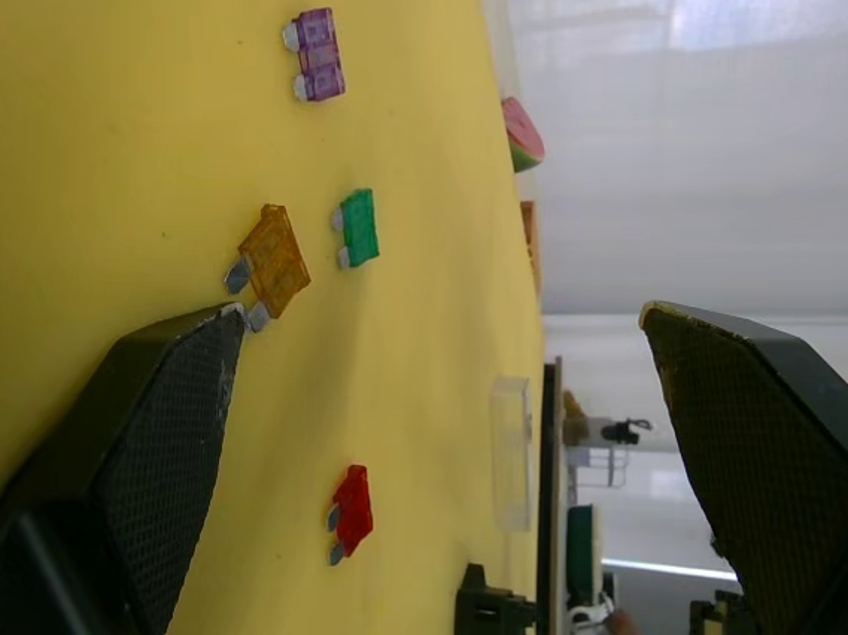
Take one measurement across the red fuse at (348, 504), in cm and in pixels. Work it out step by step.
Actual size ≈ 2.1 cm
Edge pixels: (347, 469), (351, 555)
Size in the image = √((351 - 347)² + (555 - 469)²) = 86 px
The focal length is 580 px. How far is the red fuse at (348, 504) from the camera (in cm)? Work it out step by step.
Depth = focal length · actual size / size in the image = 580 · 2.1 / 86 = 14.2 cm
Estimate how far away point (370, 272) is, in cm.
16.5
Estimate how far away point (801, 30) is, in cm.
79.7
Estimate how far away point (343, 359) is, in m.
0.144
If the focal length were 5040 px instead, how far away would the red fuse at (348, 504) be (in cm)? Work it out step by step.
Depth = focal length · actual size / size in the image = 5040 · 2.1 / 86 = 123.1 cm
